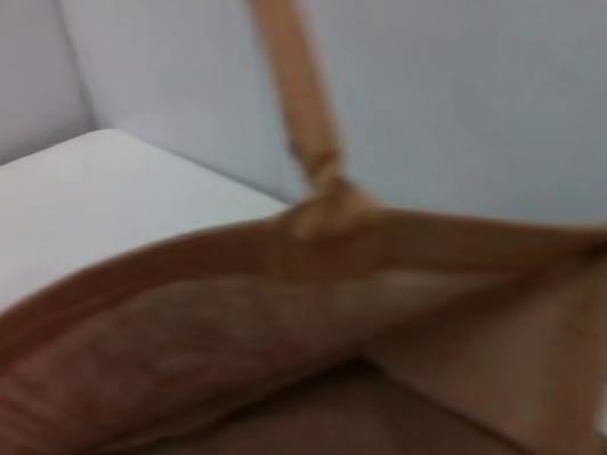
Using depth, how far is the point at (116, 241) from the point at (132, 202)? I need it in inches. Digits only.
2.9
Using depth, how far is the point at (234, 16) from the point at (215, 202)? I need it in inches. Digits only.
6.9
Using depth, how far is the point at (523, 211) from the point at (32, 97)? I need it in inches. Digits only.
24.6
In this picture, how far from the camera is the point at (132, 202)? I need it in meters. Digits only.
0.685
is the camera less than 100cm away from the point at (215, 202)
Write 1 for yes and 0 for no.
1
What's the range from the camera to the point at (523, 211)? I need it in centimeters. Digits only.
42.8
